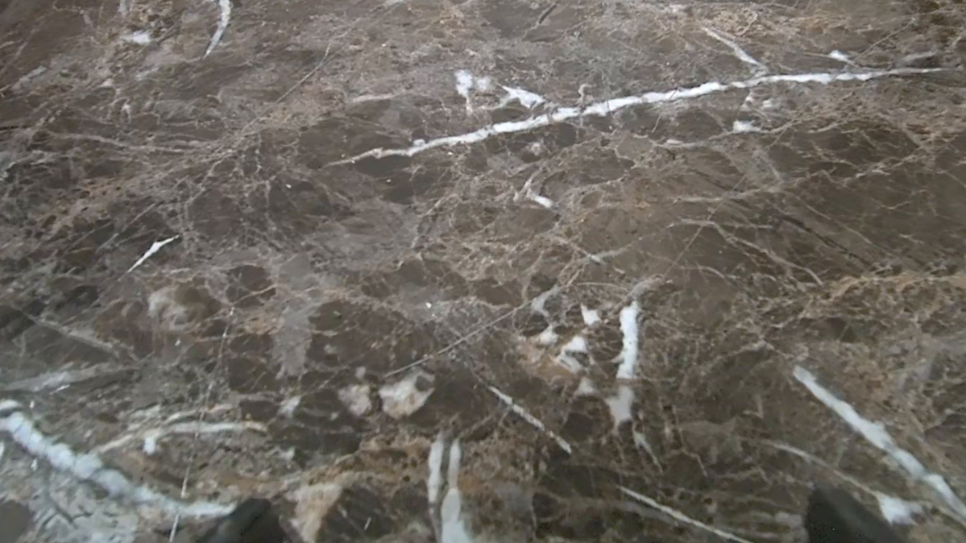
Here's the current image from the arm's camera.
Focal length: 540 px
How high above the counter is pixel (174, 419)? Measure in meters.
It's 0.000 meters up.
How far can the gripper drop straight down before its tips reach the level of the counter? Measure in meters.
The tips are 0.061 meters up.
